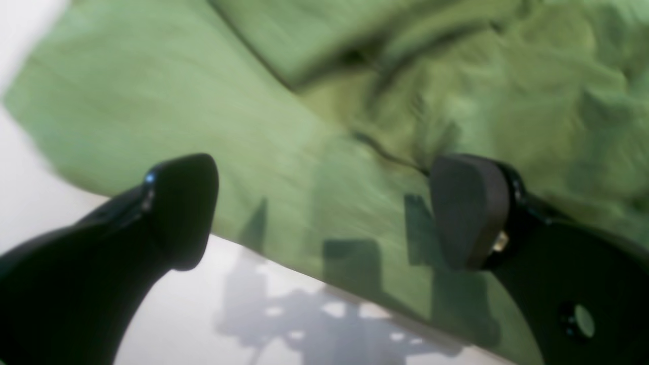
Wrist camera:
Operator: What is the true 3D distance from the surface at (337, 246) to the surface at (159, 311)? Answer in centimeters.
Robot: about 13.3 centimeters
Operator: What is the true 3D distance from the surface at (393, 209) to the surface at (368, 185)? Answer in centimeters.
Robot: about 2.1 centimeters
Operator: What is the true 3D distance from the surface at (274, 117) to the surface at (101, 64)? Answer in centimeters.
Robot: about 13.1 centimeters
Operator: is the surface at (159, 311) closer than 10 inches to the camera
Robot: yes
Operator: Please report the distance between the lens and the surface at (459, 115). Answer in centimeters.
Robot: about 14.8 centimeters
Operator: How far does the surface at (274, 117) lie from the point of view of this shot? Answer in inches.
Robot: about 7.2 inches
